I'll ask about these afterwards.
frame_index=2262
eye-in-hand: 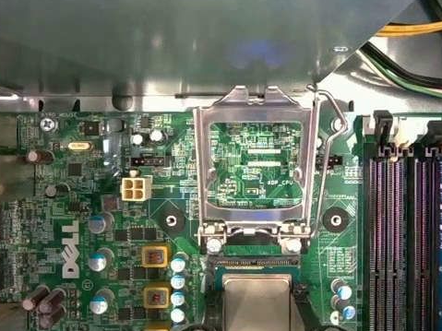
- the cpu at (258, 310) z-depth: 6.2 in
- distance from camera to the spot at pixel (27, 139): 6.7 in
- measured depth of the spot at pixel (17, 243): 6.7 in
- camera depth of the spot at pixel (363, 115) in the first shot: 6.5 in
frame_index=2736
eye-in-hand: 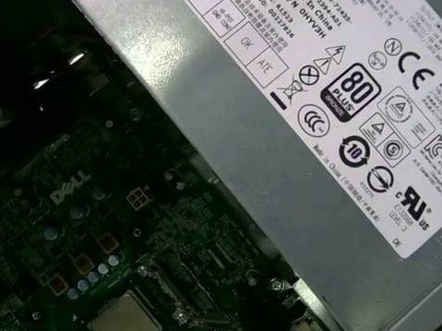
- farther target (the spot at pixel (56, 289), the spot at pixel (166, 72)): the spot at pixel (56, 289)
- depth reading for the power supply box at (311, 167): 3.1 in
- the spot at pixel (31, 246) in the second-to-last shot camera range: 6.7 in
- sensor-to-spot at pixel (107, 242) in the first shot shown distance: 6.7 in
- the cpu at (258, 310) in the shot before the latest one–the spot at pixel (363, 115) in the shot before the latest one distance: 3.9 in
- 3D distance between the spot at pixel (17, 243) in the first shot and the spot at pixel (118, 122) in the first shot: 2.9 in
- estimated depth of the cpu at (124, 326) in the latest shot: 8.3 in
